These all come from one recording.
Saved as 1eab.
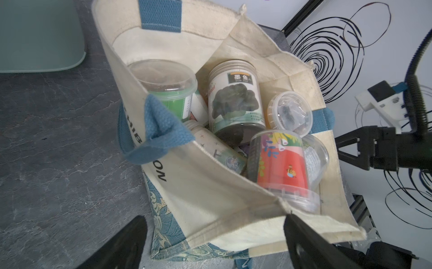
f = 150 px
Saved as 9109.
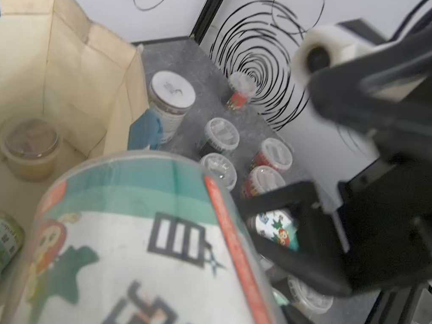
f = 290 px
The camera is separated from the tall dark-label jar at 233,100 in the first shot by 21cm.
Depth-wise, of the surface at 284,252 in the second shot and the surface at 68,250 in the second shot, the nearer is the surface at 68,250 in the second shot.
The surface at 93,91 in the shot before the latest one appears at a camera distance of 26cm.
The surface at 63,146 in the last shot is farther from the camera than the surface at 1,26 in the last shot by 17cm.
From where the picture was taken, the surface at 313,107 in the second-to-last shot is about 23cm away.
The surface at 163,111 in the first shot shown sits 9cm from the camera.
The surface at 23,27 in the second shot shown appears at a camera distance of 27cm.
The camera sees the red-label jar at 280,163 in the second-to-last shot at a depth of 13cm.
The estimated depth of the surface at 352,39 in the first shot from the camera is 53cm.
